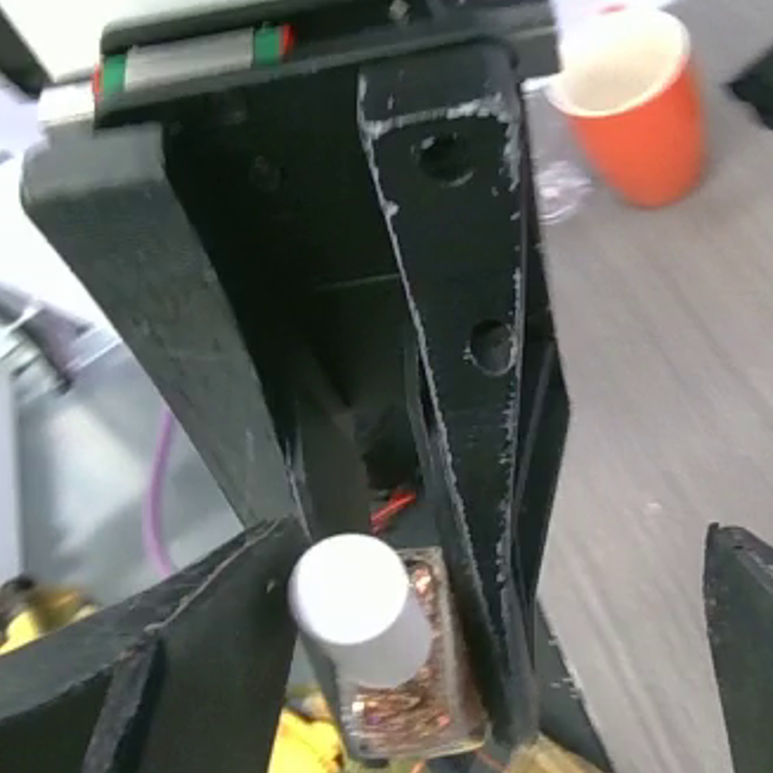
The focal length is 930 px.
**With the orange cup as the goal, is the required motion of the bottle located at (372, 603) to the left or to the right in the image?
A: right
B: left**
A

**If the orange cup stays put, does the bottle need a nudge closer to the camera or farther from the camera to meet it?
A: farther
B: closer**
A

**The gripper's maximum opening is 14 centimetres. Is the orange cup narrow enough to go between the fingers?
A: No
B: Yes**
B

**Does the orange cup need to move down or up in the image so that it reaches the bottle?
A: down
B: up**
A

